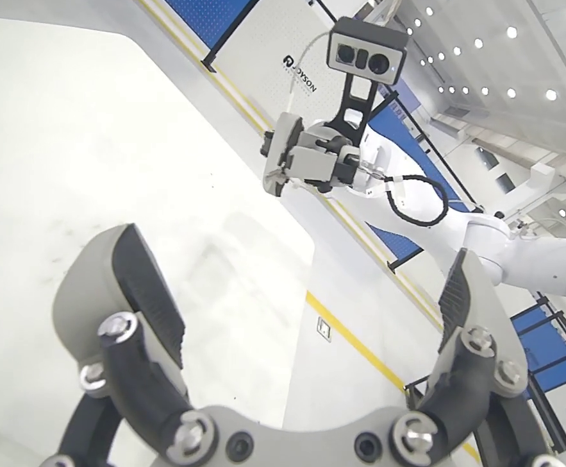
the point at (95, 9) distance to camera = 6.8 ft
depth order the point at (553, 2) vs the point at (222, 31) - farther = the point at (553, 2)
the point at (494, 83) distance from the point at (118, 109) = 26.7 ft
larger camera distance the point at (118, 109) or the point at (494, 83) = the point at (494, 83)
